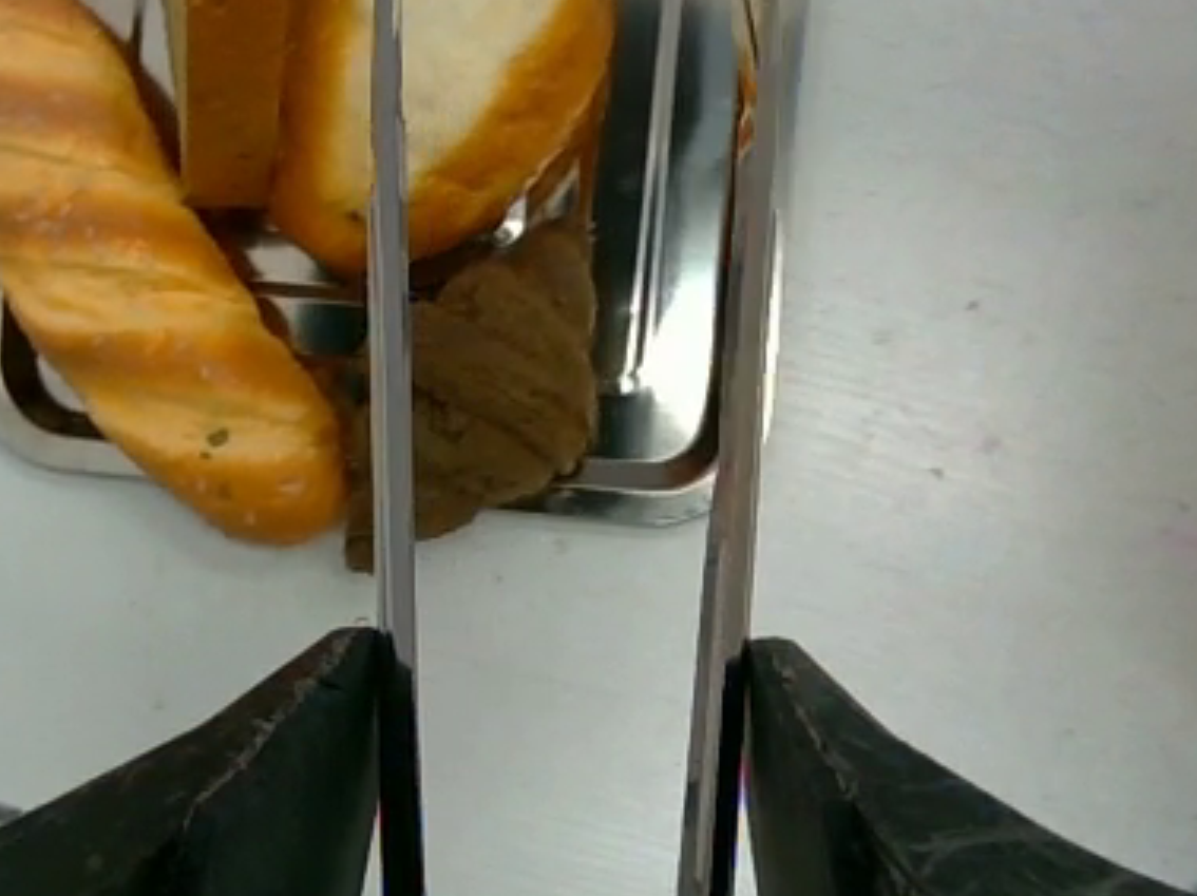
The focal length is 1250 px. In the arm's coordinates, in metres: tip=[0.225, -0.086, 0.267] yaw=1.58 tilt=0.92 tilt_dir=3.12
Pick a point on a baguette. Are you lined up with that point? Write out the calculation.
Baguette: at (118, 289)
Going straight down, the gripper lands at: (561, 602)
Offset right in the picture ≈ -0.129 m
Offset up in the picture ≈ 0.092 m
Picture right, in the arm's axes = (cos(yaw), sin(yaw)) = (cos(1.58), sin(1.58)) = (-0.009, 1.000)
Picture up, in the arm's axes = (-sin(yaw), cos(yaw)) = (-1.000, -0.009)
Move = offset right · picture right + offset up · picture up = -0.129 · (-0.009, 1.000) + 0.092 · (-1.000, -0.009) = (-0.091, -0.130) m
Target = tip + move = (0.225, -0.086) + (-0.091, -0.130) = (0.134, -0.216) m
Distance to move = √((-0.091)² + (-0.130)²) = 0.159 m
Lined up (within 0.02 m)? 0.159 ≥ 0.02, so no
